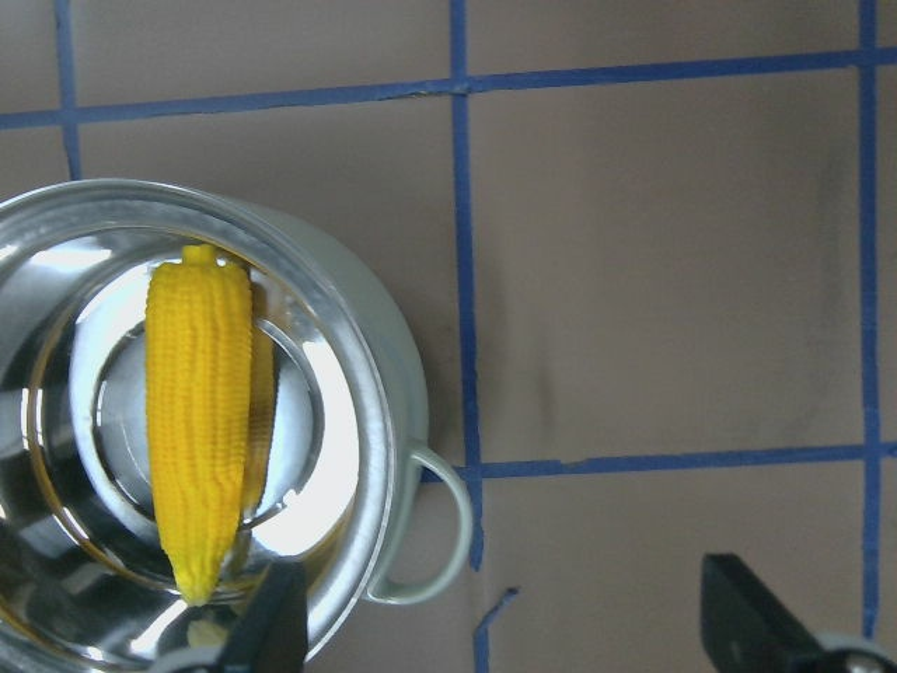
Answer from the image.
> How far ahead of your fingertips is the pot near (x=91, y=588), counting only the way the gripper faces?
18.0 centimetres
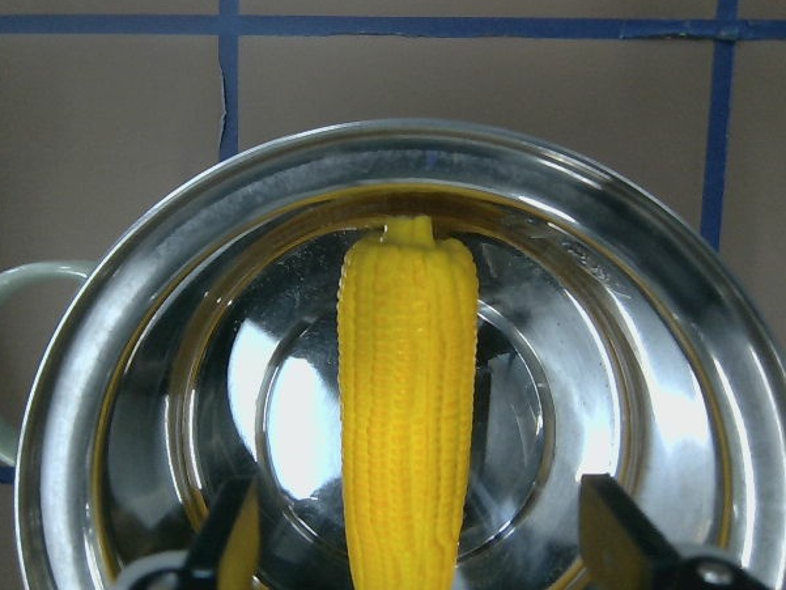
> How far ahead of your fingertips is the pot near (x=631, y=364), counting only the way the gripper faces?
7.2 centimetres
